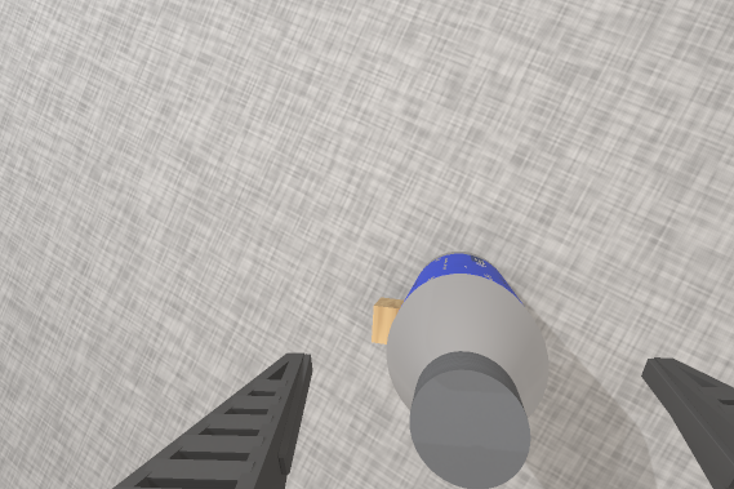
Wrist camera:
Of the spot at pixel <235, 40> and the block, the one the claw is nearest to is the block.
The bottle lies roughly 0.8 centimetres from the fingertips.
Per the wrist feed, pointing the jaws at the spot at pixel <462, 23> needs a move up.
